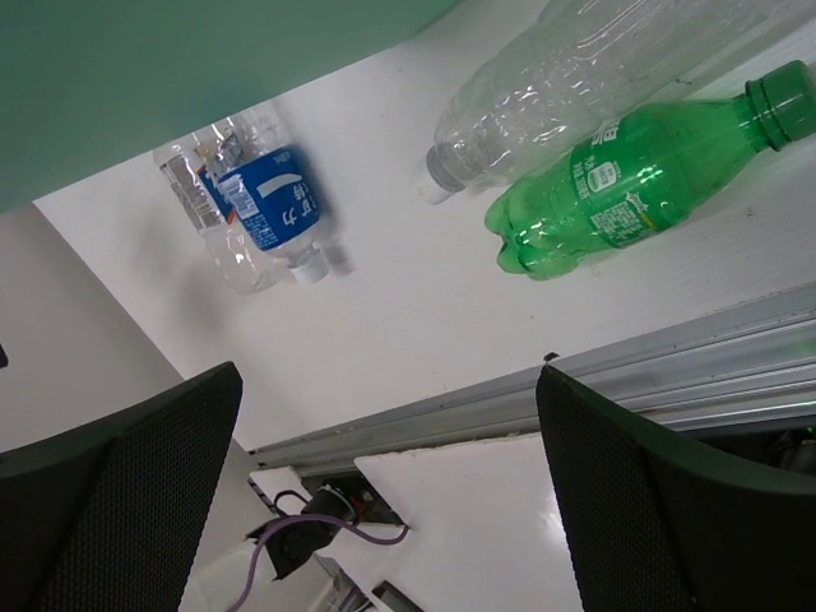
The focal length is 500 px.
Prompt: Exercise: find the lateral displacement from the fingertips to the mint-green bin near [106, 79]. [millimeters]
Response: Left: 67 mm

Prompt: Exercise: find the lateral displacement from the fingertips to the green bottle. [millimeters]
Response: Right: 108 mm

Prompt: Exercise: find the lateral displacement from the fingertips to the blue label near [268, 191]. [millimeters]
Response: Left: 107 mm

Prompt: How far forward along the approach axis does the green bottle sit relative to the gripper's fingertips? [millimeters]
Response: Around 109 mm

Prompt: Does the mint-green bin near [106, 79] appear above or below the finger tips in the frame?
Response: Above

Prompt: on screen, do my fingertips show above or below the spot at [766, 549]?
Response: Above

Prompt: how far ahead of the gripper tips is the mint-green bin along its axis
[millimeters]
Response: Around 38 mm

